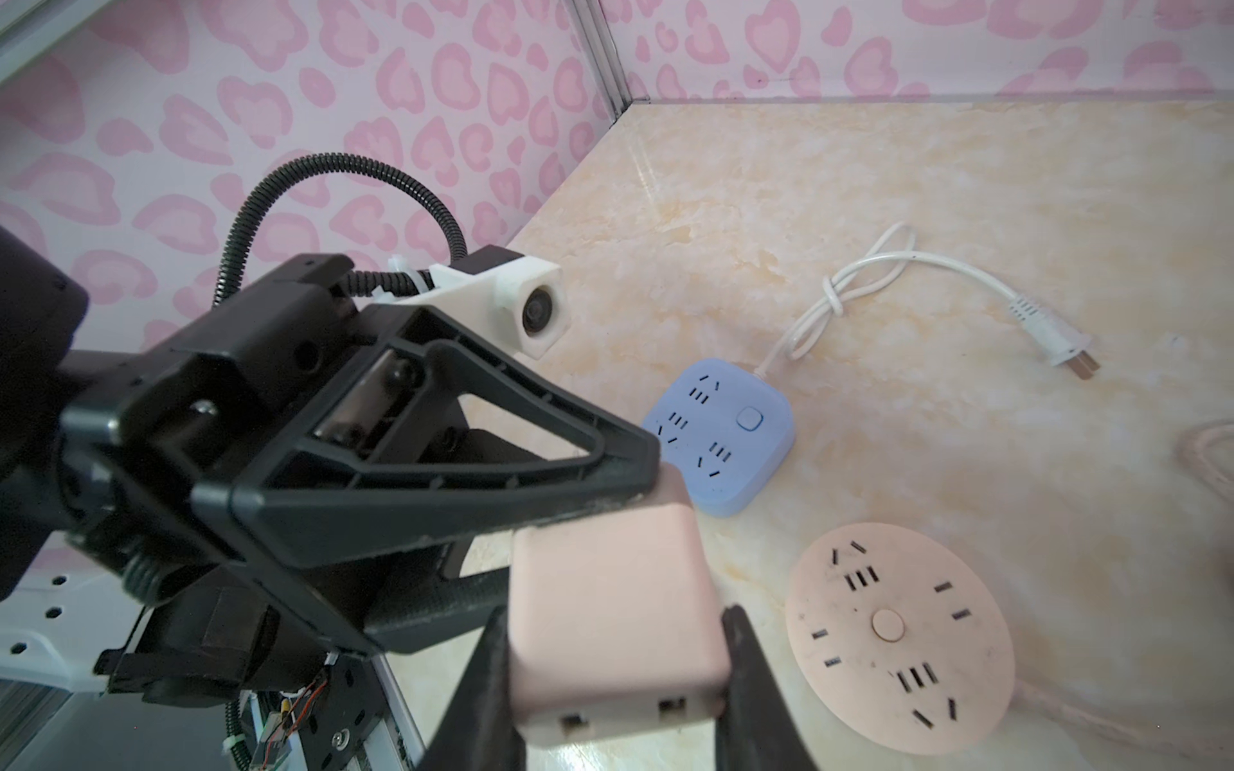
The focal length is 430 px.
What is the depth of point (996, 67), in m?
0.41
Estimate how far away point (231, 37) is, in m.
0.45
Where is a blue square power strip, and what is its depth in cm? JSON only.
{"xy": [722, 419], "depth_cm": 32.2}
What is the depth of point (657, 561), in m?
0.09
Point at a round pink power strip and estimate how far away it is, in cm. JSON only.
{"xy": [897, 628], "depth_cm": 22.2}
